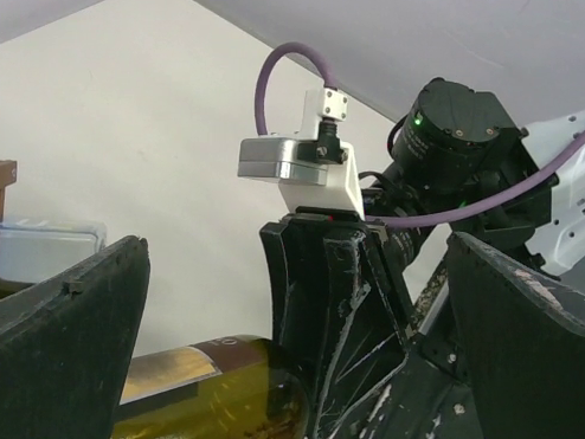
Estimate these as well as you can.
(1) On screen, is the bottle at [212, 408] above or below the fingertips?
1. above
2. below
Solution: 2
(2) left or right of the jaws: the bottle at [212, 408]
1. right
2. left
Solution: 2
